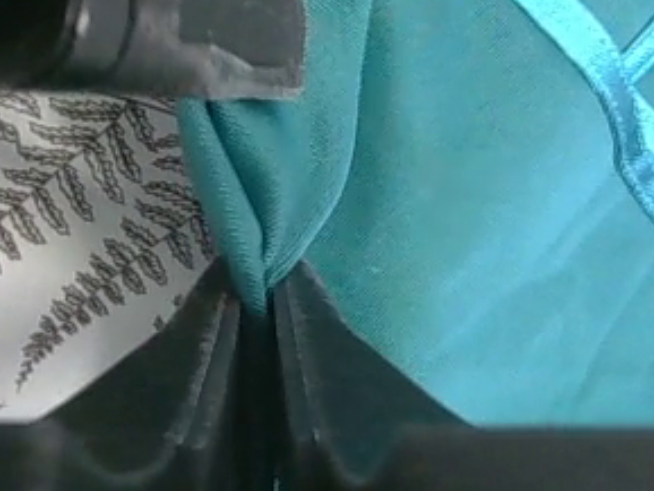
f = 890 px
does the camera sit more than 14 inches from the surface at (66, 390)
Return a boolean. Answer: false
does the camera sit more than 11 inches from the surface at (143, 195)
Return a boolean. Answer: false
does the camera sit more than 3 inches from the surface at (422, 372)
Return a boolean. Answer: true
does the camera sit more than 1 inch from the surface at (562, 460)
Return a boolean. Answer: true
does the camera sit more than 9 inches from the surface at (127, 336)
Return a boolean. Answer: false
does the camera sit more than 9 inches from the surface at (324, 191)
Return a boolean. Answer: false
